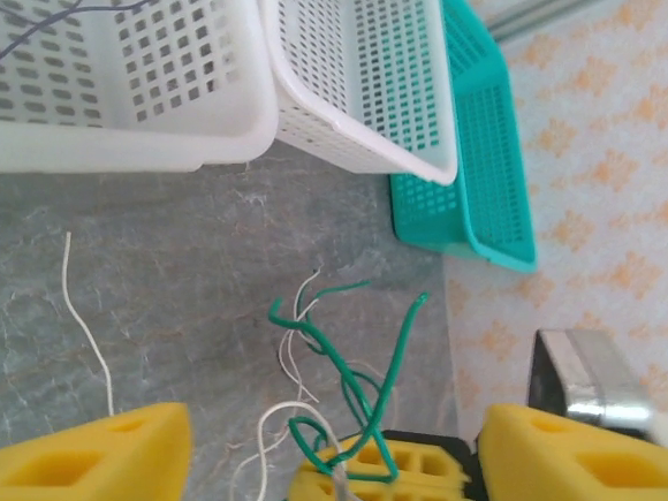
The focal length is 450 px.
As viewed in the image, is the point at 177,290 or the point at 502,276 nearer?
the point at 177,290

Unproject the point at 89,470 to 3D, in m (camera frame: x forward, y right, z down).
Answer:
(0.064, -0.036, 0.032)

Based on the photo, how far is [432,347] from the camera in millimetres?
577

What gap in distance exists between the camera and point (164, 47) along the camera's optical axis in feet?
0.883

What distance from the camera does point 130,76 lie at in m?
0.280

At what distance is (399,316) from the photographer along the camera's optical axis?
52.5 cm

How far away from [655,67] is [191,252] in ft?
2.099

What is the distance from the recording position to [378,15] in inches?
20.54

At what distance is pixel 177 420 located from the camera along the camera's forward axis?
0.089 m

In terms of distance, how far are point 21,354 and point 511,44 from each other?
30.10 inches

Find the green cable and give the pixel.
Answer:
(400, 348)

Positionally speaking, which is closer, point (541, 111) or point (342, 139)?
point (342, 139)

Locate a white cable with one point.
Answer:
(88, 334)

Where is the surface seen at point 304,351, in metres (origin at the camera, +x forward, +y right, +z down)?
(0.390, -0.025, 0.087)

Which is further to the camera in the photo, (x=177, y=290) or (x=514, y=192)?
(x=514, y=192)

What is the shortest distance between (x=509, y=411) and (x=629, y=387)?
7.4 cm

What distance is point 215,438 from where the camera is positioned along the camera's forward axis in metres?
0.305

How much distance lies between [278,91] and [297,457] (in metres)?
0.278

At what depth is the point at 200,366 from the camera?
30.6 centimetres
